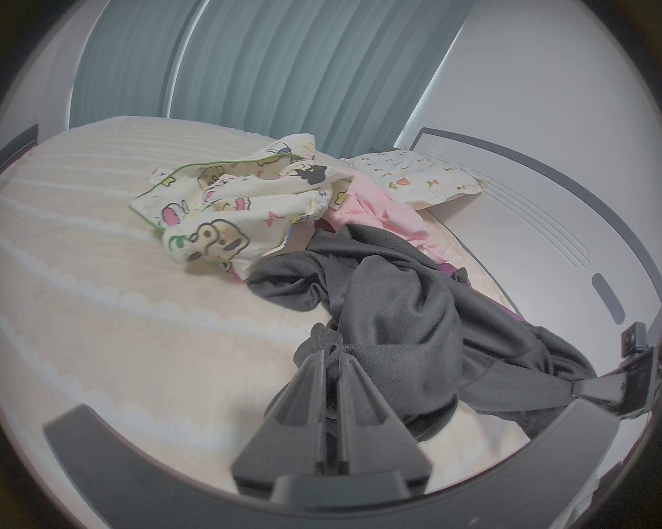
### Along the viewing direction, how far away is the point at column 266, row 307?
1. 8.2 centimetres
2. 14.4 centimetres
2

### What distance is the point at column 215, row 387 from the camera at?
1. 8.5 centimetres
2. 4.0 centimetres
1

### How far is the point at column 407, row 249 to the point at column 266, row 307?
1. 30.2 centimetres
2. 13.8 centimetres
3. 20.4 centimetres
2

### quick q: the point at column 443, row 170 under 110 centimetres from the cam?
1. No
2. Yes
2

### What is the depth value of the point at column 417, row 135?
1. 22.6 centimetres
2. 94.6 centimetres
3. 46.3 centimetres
2

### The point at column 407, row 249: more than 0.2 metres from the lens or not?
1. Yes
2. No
2

